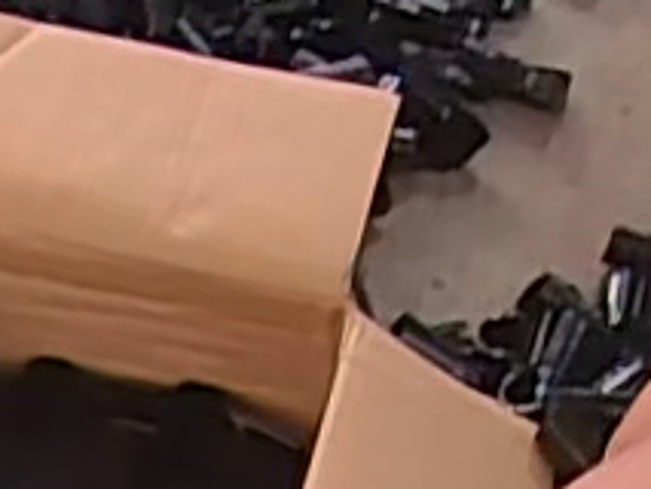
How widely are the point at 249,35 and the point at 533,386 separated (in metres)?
0.325

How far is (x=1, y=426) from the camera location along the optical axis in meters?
0.991

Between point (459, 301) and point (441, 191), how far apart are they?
0.096 m

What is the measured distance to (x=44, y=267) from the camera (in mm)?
972

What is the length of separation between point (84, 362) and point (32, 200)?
10.9 cm

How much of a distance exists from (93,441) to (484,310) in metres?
0.252

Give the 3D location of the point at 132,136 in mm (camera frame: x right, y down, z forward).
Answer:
(-103, -58, 954)

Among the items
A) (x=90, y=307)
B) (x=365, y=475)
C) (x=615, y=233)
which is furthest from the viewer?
(x=615, y=233)

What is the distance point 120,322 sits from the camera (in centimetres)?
98.7

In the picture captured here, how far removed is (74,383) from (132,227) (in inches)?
4.91

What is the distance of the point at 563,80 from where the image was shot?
1.245m

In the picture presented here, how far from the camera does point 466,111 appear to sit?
1207 millimetres

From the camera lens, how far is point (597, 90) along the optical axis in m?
1.244

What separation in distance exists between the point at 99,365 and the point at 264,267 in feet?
0.443

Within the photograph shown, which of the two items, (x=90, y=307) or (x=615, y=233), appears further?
(x=615, y=233)

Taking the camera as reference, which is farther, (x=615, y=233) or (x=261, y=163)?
(x=615, y=233)

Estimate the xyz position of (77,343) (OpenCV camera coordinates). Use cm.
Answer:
(-13.8, 5.5, 100.5)

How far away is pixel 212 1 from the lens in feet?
3.928

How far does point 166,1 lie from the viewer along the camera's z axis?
1180mm

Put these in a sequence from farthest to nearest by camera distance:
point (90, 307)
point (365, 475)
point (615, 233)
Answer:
point (615, 233) → point (90, 307) → point (365, 475)

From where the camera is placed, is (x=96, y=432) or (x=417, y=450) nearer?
(x=417, y=450)

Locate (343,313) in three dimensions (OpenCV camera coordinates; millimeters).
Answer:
(10, 36, 926)

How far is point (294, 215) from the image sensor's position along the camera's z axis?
0.951 metres
